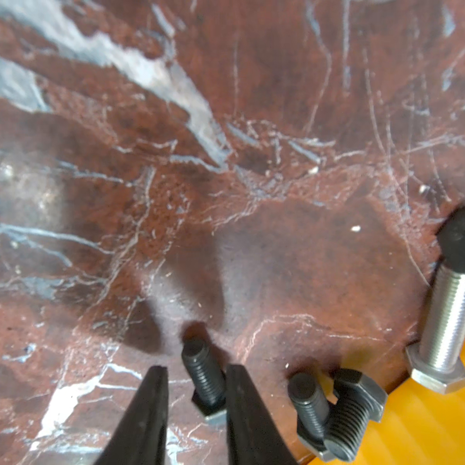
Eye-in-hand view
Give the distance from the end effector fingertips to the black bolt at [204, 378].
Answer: 0.5 centimetres.
